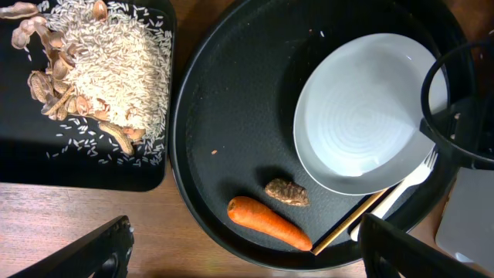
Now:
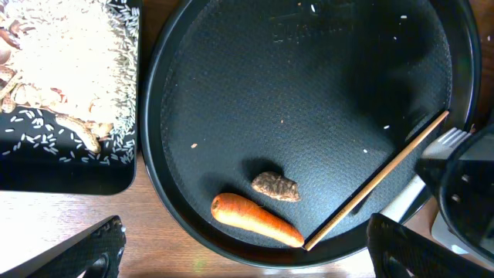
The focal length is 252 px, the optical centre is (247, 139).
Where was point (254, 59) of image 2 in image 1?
[269, 77]
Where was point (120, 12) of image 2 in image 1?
[155, 35]
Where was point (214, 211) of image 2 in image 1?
[230, 212]
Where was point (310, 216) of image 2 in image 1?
[318, 222]
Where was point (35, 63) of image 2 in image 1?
[85, 78]
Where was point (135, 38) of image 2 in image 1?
[167, 56]
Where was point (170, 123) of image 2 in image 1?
[194, 131]
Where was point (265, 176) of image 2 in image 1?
[277, 181]
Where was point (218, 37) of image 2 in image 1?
[239, 58]
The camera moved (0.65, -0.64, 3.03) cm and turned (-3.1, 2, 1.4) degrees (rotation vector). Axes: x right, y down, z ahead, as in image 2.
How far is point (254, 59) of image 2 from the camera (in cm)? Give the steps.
Match in image 1: (269, 77)
Lens distortion: small
Corrected for the turn = (269, 77) rotated by (3.1, -2, -1.4) degrees = (259, 62)
Disparity in x = 259 − 254 = 5 px, too small to triangulate
Depth ≈ 24.2 cm
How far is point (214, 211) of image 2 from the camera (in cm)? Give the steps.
Match in image 1: (230, 212)
Lens distortion: small
Corrected for the turn = (230, 212) rotated by (3.1, -2, -1.4) degrees = (223, 198)
Disparity in y = 198 − 211 = -13 px
Pixels from centre = 198 − 139 = 59 px
Depth = (focal length × move down − pixels from centre × move ahead) ÷ disparity = (252 × (-0.64) − 59 × 3.03) ÷ (-13) = (-161.28 − 178.77) ÷ (-13) = -340.05 ÷ (-13) = 26.2 cm
